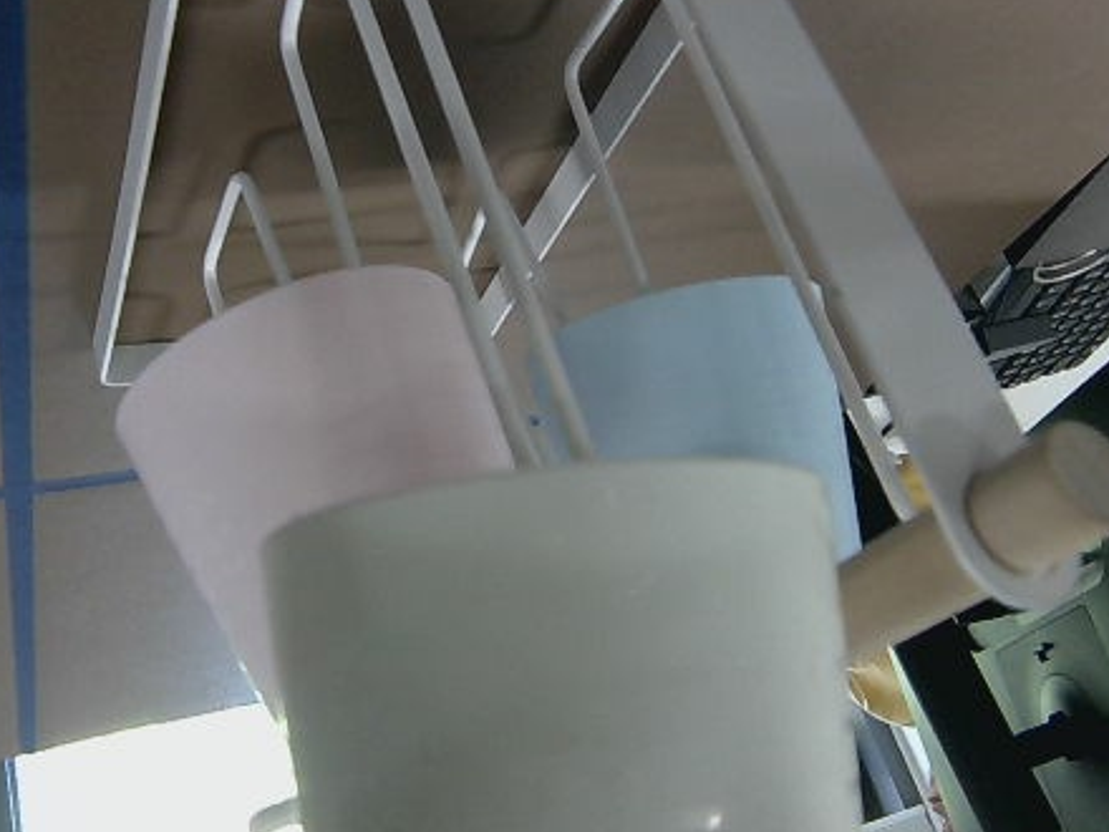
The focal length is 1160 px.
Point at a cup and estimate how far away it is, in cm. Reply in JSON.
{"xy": [570, 734], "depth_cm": 9.9}
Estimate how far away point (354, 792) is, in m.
0.109
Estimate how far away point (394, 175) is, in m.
0.329
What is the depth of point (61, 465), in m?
0.422
